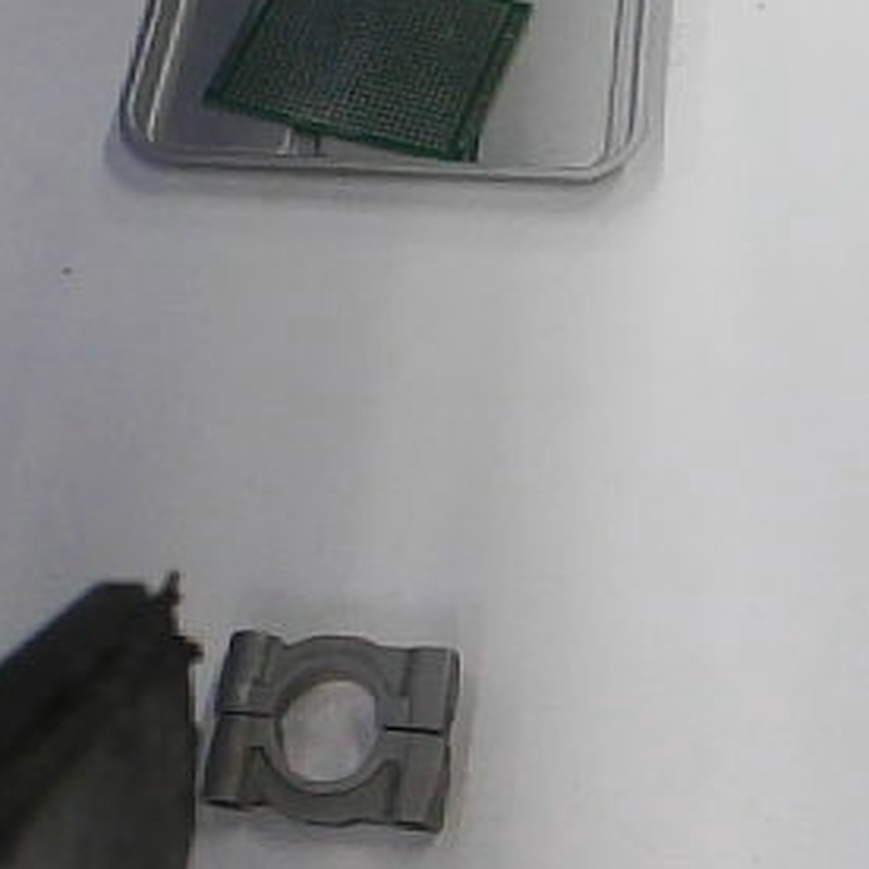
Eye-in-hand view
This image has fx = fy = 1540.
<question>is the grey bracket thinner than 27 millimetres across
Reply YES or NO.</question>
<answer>NO.</answer>
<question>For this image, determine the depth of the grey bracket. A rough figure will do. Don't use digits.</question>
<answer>Three hundred forty-three millimetres.</answer>
